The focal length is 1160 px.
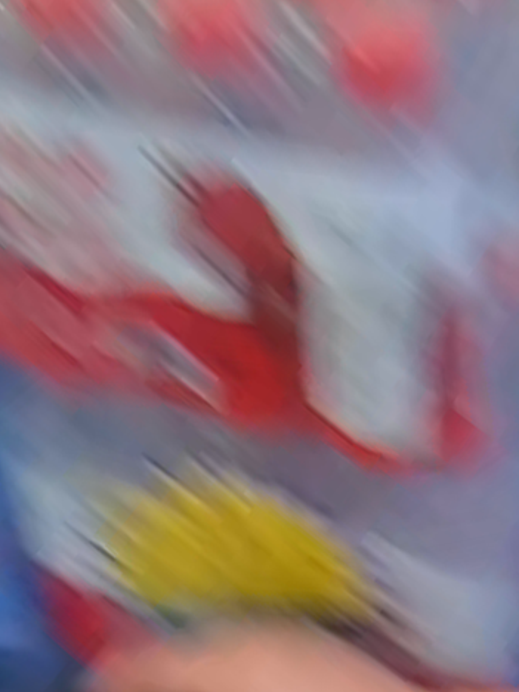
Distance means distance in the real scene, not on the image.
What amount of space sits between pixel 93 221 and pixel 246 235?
2.55 inches

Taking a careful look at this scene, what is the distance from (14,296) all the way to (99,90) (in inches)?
4.32

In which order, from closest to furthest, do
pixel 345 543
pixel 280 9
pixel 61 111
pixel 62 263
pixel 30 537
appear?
pixel 280 9 → pixel 61 111 → pixel 62 263 → pixel 345 543 → pixel 30 537

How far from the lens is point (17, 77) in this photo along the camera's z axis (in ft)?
1.360

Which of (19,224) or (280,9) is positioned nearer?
(280,9)

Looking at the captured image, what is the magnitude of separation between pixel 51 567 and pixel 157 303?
8.36 inches

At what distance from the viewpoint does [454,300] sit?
1.282 feet

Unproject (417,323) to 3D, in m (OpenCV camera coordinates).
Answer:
(0.052, -0.008, 0.382)

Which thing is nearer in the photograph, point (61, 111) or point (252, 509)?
point (61, 111)

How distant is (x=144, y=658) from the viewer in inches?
17.11

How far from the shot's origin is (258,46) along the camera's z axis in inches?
14.73

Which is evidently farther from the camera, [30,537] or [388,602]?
[30,537]

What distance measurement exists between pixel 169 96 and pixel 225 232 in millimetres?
49

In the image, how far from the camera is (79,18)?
1.327 ft

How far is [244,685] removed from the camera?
426 millimetres

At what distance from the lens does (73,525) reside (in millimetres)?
562

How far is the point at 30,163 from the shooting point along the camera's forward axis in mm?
429

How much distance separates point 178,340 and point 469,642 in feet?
0.657

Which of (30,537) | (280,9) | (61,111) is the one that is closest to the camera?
(280,9)

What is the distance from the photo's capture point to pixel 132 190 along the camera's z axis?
0.408 m

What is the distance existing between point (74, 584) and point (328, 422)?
0.729 ft

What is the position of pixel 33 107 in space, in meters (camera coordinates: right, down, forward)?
(-0.078, -0.083, 0.414)

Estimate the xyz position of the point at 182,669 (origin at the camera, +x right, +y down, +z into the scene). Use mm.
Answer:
(-28, 120, 431)
